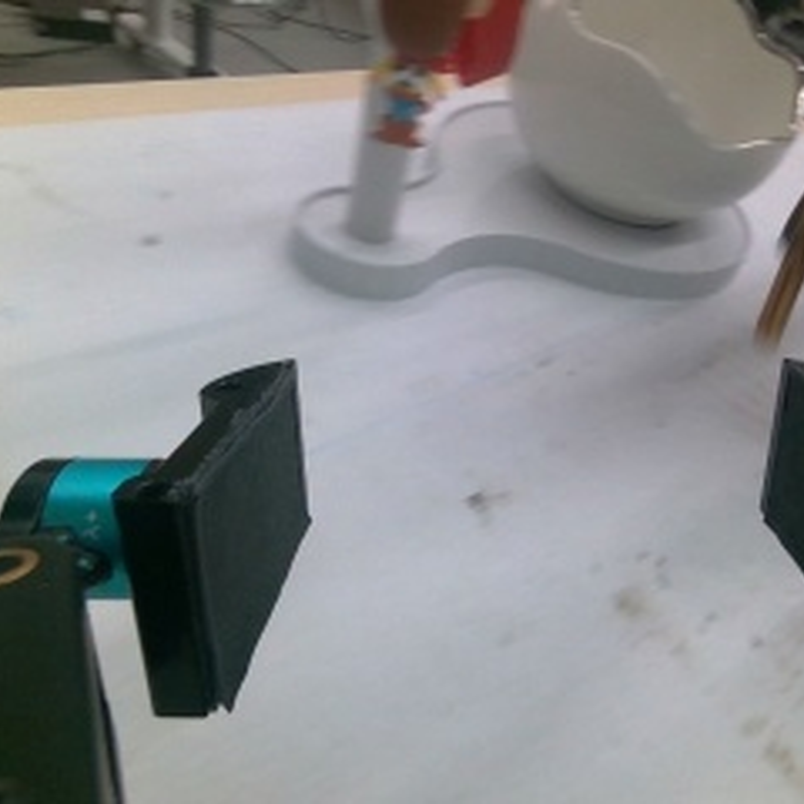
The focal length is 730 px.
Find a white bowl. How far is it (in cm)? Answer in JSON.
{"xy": [658, 95], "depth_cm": 28.0}
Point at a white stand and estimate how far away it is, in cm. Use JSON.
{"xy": [484, 212], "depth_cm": 31.7}
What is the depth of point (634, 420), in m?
0.26
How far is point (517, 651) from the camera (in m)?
0.18
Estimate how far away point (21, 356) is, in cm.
21.0
